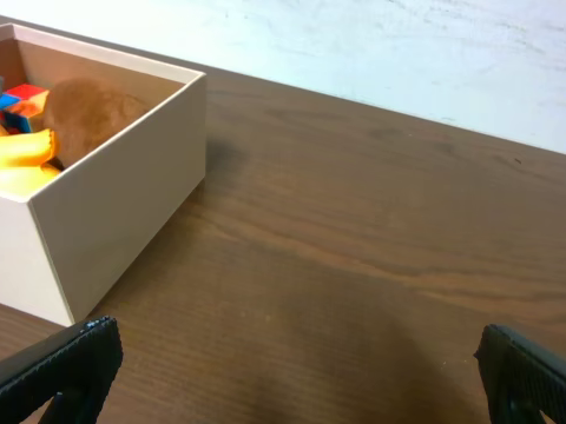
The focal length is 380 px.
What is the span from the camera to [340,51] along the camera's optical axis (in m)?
0.538

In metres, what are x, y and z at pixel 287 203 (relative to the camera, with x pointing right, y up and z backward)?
(0.004, 0.008, -0.361)

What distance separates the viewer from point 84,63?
13.32 inches

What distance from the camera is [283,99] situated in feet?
1.781

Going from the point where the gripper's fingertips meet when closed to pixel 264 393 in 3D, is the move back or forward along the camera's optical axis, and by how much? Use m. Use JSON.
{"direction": "forward", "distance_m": 0.126}

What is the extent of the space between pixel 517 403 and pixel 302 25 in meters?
0.542

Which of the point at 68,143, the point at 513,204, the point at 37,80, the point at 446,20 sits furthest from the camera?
the point at 446,20

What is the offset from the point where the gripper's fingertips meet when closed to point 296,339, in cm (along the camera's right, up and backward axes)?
(0.6, -4.9, -15.6)

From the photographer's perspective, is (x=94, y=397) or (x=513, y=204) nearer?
(x=94, y=397)

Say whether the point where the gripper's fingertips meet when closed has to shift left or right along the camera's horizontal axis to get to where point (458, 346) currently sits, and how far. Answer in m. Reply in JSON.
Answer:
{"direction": "right", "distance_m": 0.118}

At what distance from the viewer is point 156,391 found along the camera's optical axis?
0.216 meters

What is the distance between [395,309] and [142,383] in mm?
175

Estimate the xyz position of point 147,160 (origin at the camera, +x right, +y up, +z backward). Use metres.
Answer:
(-0.093, 0.035, -0.267)

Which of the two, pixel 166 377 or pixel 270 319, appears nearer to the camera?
pixel 166 377

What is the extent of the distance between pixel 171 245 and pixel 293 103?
0.312 metres

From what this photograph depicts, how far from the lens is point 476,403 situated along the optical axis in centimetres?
23.0

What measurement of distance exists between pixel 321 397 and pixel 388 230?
17.3 cm

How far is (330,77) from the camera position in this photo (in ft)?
1.846

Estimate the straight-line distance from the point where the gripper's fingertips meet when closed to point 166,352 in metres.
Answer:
0.165

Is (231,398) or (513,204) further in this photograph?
(513,204)

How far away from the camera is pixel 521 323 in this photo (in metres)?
0.282

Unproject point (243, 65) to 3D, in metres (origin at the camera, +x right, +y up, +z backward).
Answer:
(-0.060, 0.225, -0.585)

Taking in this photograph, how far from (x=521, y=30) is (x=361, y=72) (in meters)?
0.205

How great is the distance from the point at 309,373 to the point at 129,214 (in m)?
0.158

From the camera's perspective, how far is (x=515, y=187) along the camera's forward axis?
17.20 inches

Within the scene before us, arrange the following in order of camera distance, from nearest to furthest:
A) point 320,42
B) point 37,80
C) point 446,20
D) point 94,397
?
point 94,397 → point 37,80 → point 446,20 → point 320,42

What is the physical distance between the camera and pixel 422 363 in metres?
0.247
